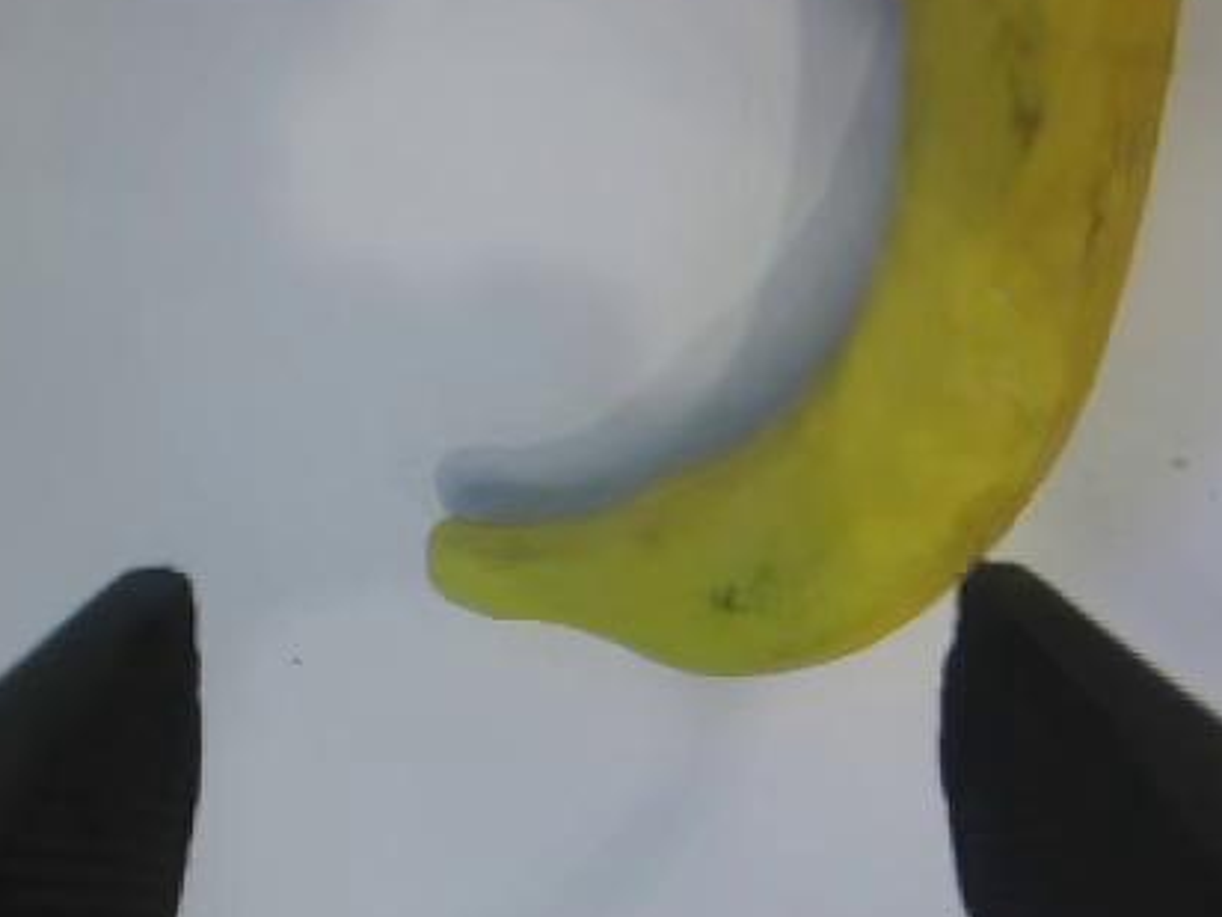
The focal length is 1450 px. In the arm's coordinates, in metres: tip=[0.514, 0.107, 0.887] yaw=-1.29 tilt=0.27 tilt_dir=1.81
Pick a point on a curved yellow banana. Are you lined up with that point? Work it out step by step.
Curved yellow banana: at (799, 544)
Going straight down, the gripper lands at: (769, 257)
Offset right in the picture ≈ 0.010 m
Offset up in the picture ≈ -0.030 m
Picture right, in the arm's axes = (cos(yaw), sin(yaw)) = (cos(-1.29), sin(-1.29)) = (0.277, -0.961)
Picture up, in the arm's axes = (-sin(yaw), cos(yaw)) = (0.961, 0.277)
Move = offset right × picture right + offset up × picture up = 0.010 × (0.277, -0.961) + (-0.030) × (0.961, 0.277) = (-0.026, -0.018) m
Goal = tip + move = (0.514, 0.107) + (-0.026, -0.018) = (0.488, 0.089) m
Distance to move = √((-0.026)² + (-0.018)²) = 0.032 m
Lined up (within 0.02 m)? 0.032 ≥ 0.02, so no
